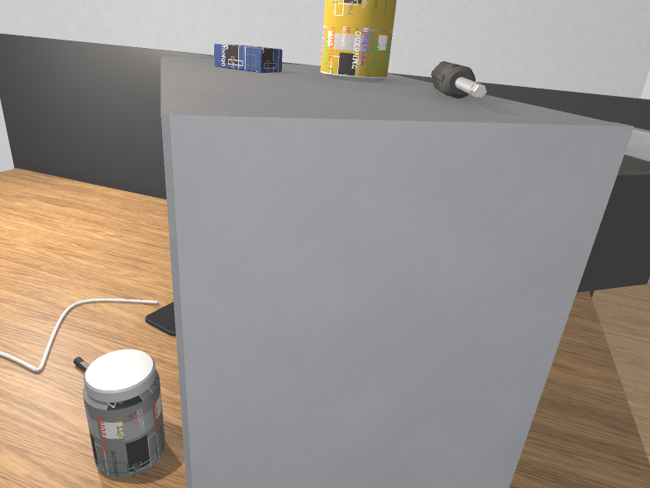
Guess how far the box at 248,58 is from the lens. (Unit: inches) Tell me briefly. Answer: It's roughly 17 inches from the lens.
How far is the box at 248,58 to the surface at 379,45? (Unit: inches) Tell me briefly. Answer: ~5 inches
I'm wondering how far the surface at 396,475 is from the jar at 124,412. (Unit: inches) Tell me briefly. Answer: Estimated: 11 inches.
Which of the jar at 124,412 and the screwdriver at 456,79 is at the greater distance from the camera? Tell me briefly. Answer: the jar
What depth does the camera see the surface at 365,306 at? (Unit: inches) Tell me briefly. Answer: 11 inches from the camera.
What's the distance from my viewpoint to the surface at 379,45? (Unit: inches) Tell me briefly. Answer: 16 inches or so.
